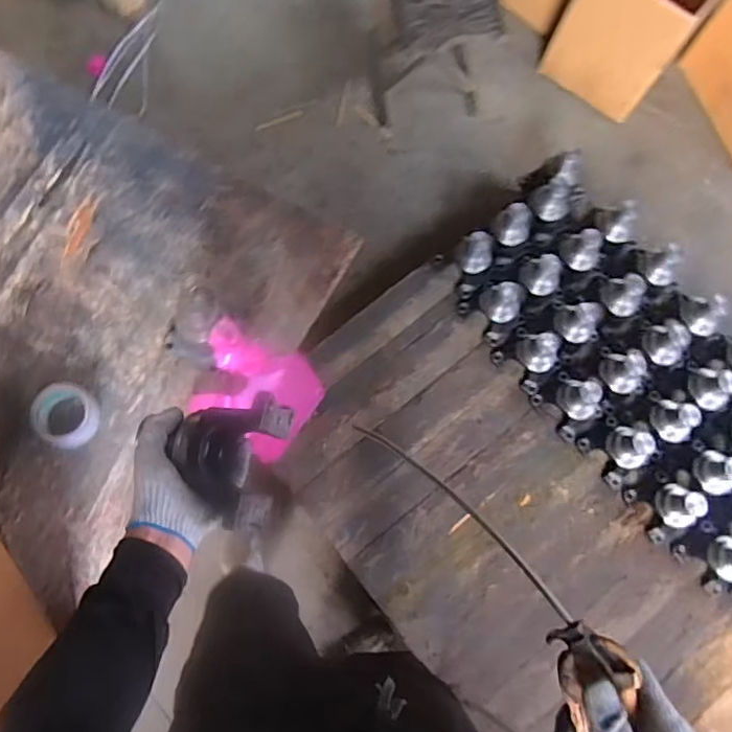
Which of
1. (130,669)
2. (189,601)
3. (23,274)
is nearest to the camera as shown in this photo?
(130,669)

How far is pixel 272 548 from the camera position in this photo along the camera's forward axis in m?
1.284

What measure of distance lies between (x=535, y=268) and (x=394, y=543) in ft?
2.218

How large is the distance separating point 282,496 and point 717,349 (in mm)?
995

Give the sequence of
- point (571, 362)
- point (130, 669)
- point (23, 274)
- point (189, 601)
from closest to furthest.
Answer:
point (130, 669)
point (23, 274)
point (189, 601)
point (571, 362)

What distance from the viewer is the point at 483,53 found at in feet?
5.491

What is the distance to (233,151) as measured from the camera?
1.647 metres

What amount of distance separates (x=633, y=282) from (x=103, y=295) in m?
1.048

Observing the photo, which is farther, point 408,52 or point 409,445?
point 408,52

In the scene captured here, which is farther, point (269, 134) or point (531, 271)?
point (269, 134)

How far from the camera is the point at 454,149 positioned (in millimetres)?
1660

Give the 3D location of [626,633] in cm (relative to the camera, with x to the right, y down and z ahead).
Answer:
(54.0, 56.3, 124.3)

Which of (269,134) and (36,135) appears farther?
(269,134)

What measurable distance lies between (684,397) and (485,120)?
90.3cm

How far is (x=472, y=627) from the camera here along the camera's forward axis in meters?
1.215

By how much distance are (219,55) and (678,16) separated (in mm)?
1183

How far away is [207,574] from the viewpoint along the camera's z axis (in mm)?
1269

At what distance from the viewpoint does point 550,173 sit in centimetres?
146.1

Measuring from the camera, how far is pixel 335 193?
1665 millimetres

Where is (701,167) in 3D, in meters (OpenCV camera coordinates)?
(0.848, -0.496, 1.680)

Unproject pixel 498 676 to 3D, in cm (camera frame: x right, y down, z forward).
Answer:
(26.8, 63.5, 117.4)

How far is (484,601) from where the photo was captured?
4.034 feet

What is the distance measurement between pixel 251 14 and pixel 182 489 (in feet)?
5.771
